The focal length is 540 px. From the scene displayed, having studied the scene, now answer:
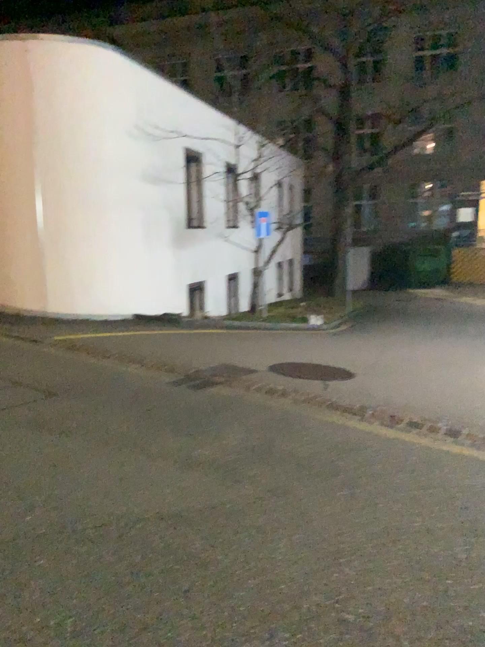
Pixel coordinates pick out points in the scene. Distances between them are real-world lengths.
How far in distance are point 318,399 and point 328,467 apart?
4.66ft

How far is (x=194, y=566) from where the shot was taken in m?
2.47

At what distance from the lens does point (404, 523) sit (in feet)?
9.51

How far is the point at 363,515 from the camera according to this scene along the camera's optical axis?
297 cm

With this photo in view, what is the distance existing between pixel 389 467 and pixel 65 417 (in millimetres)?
2521

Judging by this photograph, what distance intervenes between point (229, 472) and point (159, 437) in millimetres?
766

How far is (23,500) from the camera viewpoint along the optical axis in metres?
3.02

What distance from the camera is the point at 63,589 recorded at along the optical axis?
229 cm

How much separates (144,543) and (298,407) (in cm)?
241

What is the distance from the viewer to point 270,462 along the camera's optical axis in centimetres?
365

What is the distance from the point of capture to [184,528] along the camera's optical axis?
2.79 m

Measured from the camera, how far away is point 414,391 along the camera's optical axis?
4.97 meters

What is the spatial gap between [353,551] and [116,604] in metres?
1.14

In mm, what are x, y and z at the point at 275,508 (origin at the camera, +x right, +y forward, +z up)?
(191, 3031, -1078)

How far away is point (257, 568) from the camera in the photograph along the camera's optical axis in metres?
2.47

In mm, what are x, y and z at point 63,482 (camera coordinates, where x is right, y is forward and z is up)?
(-1074, 3242, -1001)

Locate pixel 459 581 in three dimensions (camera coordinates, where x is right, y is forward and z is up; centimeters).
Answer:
(99, 245, -120)
